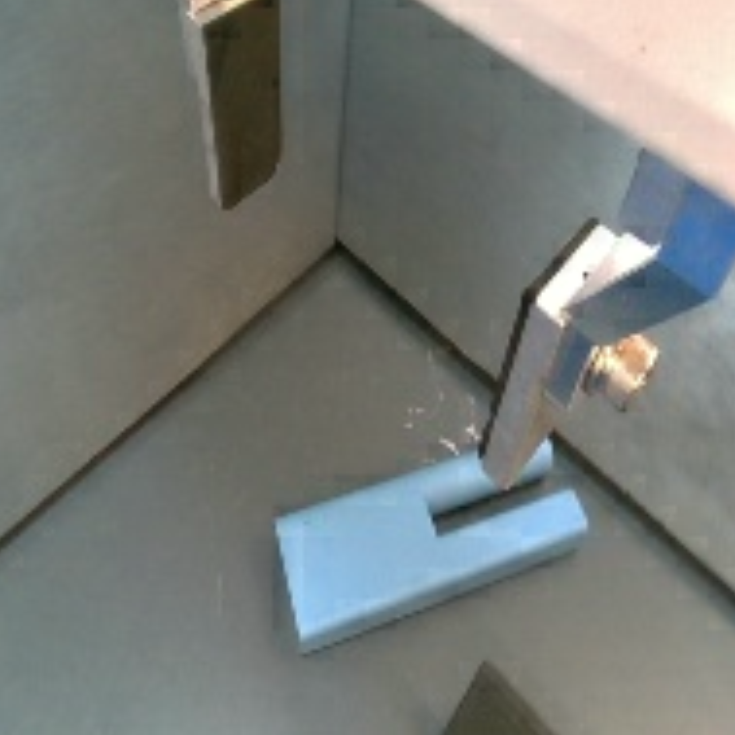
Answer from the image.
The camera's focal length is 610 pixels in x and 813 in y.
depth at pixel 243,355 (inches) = 14.7
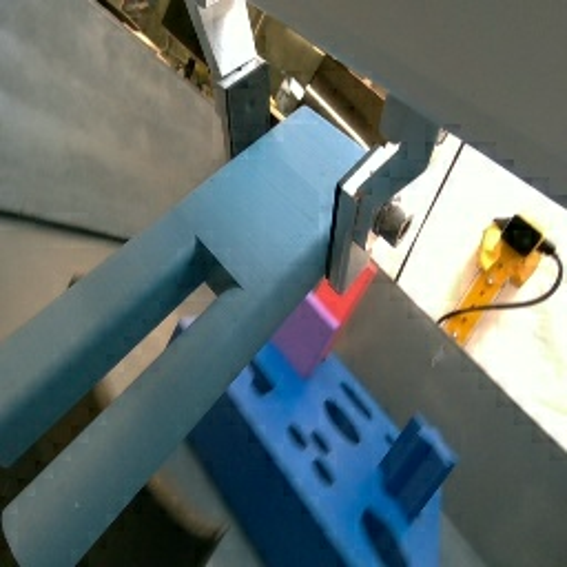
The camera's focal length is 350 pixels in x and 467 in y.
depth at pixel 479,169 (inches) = 23.4
